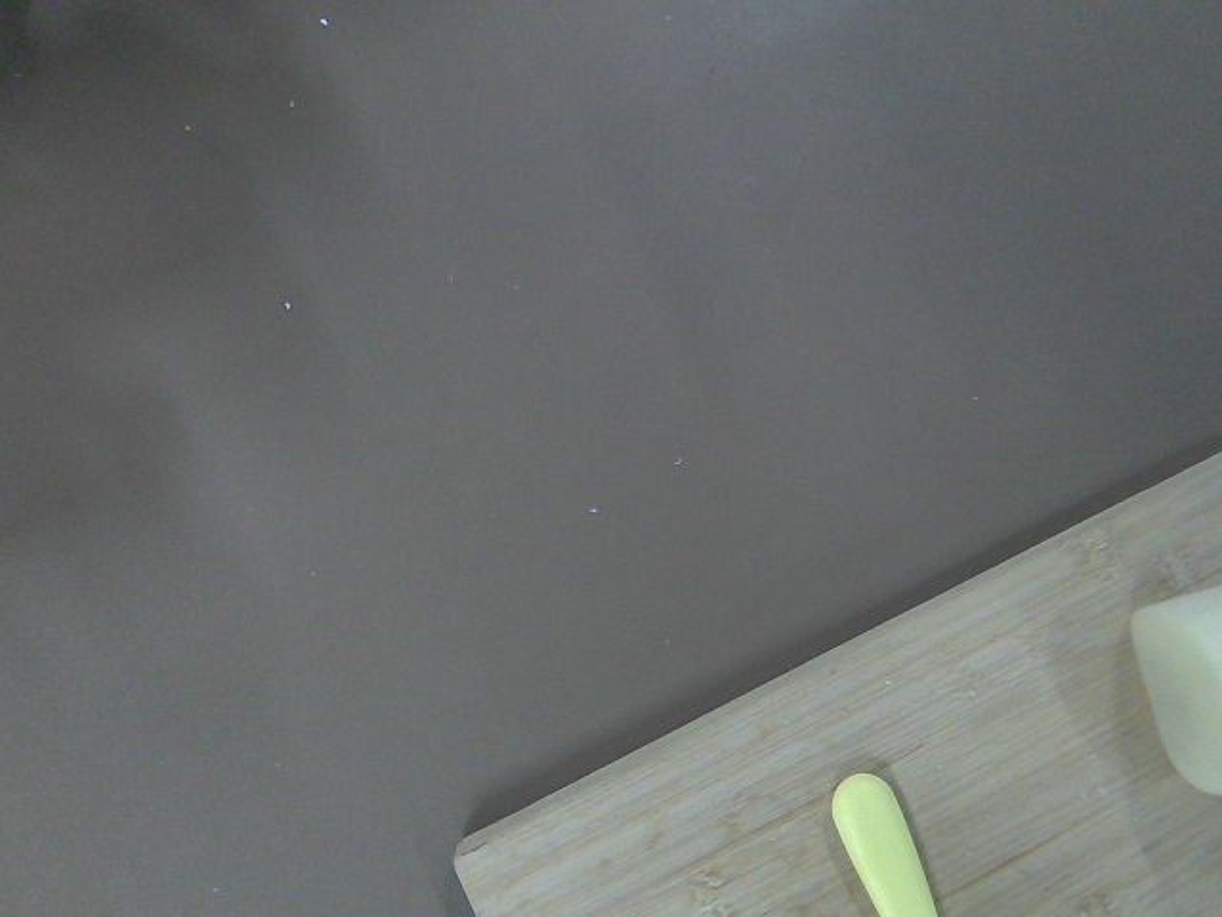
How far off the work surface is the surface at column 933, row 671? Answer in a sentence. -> It's 1.8 centimeters up.
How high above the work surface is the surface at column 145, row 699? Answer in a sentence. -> It's 0.0 centimeters up.
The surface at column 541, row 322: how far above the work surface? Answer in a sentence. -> It's 0.0 centimeters up.
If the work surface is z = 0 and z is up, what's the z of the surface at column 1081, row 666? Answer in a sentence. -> It's 1.8 centimeters up.
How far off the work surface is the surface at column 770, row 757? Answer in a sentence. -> It's 1.8 centimeters up.
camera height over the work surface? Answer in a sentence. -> The camera is at 32.1 centimeters.
